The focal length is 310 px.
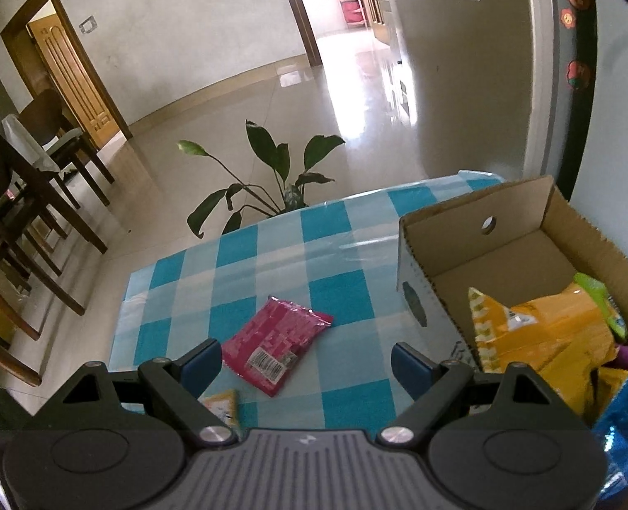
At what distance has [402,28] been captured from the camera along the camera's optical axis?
0.618 meters

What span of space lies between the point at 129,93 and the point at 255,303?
8.995 ft

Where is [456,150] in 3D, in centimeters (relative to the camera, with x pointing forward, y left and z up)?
(56.4, -29.3, 21.9)

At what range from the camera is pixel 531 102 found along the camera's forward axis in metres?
0.266

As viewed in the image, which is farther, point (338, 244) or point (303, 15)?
point (303, 15)

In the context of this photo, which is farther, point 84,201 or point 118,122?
point 118,122

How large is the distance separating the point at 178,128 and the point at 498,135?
2.080 meters

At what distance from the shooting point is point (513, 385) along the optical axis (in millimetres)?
67

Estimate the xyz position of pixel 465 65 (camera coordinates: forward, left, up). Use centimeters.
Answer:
(38.3, -24.3, 30.9)

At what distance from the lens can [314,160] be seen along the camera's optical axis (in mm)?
631

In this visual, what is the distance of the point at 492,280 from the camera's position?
0.251 meters

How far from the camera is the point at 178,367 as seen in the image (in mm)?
93

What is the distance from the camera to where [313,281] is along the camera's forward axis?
0.306 meters

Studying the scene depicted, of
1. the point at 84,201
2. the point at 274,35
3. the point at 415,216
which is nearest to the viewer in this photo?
the point at 415,216

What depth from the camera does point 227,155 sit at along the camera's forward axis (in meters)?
1.334

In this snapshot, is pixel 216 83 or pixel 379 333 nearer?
pixel 379 333

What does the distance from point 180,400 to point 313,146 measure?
641 millimetres

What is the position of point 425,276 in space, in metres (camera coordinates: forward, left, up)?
(0.196, -0.075, -0.014)

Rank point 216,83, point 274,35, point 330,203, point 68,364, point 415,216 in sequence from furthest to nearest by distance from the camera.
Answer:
point 216,83, point 274,35, point 68,364, point 330,203, point 415,216

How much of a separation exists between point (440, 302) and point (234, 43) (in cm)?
246.6

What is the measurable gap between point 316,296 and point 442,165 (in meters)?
0.564

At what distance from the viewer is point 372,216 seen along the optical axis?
34.8 centimetres

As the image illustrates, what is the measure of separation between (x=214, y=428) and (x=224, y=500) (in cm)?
2.3
